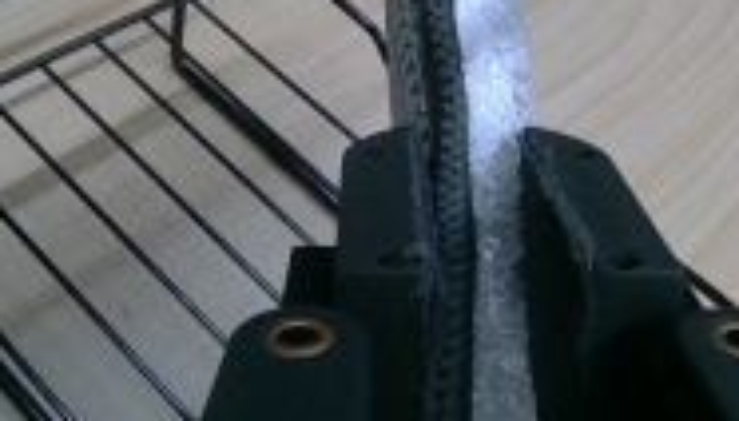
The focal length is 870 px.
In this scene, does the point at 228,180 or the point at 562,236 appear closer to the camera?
the point at 562,236

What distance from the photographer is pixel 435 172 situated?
10.0 cm

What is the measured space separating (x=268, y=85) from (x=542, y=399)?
223 mm

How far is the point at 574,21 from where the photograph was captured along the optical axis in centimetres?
35.8

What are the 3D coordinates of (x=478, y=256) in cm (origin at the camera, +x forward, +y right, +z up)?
(9.7, 1.2, -0.5)

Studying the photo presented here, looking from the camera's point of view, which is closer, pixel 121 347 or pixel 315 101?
pixel 121 347

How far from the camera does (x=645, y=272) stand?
0.254 feet

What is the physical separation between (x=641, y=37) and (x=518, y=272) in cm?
29.5

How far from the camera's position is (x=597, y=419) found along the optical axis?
0.082m

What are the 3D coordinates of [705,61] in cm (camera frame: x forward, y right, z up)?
(36.4, 14.5, 6.4)

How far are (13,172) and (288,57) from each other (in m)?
0.101

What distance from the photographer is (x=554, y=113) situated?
0.323 metres

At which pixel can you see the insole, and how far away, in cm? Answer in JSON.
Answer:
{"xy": [466, 25], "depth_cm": 11.6}

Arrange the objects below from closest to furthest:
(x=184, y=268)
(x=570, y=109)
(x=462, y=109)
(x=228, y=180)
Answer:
(x=462, y=109) < (x=184, y=268) < (x=228, y=180) < (x=570, y=109)

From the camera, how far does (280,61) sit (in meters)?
0.306

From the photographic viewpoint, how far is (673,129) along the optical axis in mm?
333

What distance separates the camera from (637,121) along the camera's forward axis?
0.331 meters

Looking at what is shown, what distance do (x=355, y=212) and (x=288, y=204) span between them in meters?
0.184
